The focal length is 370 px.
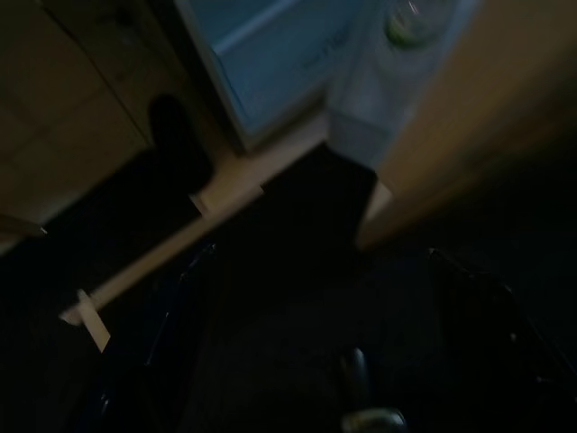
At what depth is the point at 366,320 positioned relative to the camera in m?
0.65

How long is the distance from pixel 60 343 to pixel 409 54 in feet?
2.29

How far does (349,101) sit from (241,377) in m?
0.50

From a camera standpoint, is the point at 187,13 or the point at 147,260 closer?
the point at 187,13

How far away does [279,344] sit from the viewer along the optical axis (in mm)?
648

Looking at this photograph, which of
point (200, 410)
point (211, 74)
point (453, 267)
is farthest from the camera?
point (200, 410)

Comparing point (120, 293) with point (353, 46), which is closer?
point (353, 46)

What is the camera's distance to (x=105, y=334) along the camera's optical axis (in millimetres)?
629

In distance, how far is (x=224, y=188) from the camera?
2.224 ft

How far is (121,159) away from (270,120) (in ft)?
0.98

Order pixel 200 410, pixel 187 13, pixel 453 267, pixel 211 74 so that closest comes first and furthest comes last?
pixel 453 267, pixel 187 13, pixel 211 74, pixel 200 410

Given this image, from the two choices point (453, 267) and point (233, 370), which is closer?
point (453, 267)

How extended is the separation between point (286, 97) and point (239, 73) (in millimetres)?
127

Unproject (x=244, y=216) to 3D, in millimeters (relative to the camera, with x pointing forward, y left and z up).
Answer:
(672, 86, -3)

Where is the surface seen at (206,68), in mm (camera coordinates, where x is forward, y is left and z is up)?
(411, 95, 165)

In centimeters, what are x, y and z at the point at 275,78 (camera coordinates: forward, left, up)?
(56.4, 2.5, 21.0)

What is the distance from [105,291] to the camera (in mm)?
647

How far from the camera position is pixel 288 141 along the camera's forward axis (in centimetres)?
69.1

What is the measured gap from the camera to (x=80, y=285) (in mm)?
652

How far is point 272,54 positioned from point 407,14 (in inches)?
9.30

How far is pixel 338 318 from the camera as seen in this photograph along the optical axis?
2.146ft

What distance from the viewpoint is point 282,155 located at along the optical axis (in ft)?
2.25

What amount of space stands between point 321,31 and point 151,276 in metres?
0.49
